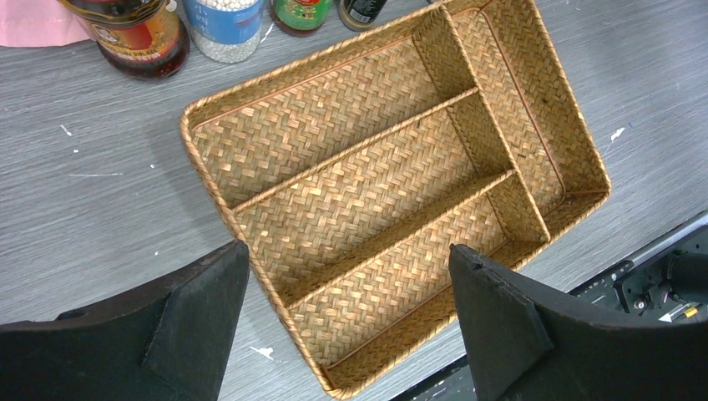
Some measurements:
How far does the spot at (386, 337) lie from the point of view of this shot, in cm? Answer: 34.3 cm
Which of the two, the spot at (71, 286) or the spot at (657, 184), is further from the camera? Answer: the spot at (657, 184)
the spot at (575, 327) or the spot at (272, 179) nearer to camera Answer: the spot at (575, 327)
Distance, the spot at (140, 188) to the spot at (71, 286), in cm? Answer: 9.2 cm
